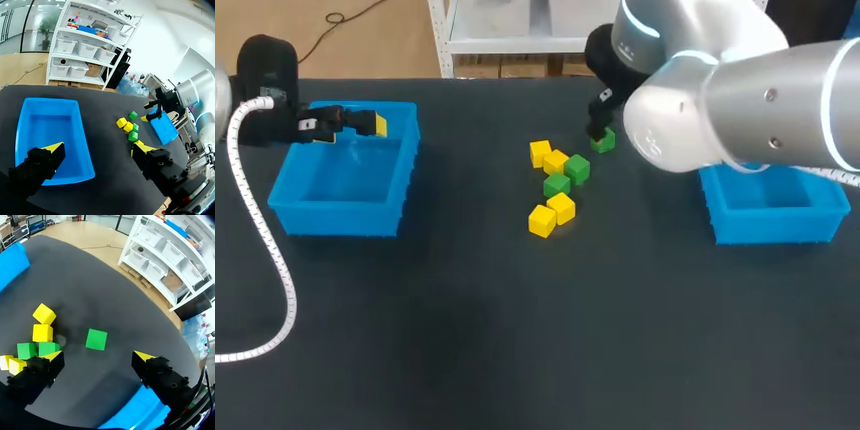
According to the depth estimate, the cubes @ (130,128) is 1.3 feet from the camera.
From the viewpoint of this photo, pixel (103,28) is 3.8 feet away.
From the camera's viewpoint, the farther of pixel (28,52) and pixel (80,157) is pixel (28,52).
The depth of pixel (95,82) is 5.5 feet.
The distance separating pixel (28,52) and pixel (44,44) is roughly 1.9 feet.
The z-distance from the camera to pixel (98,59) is 4.6 feet.
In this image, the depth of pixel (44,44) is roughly 5.7 feet.
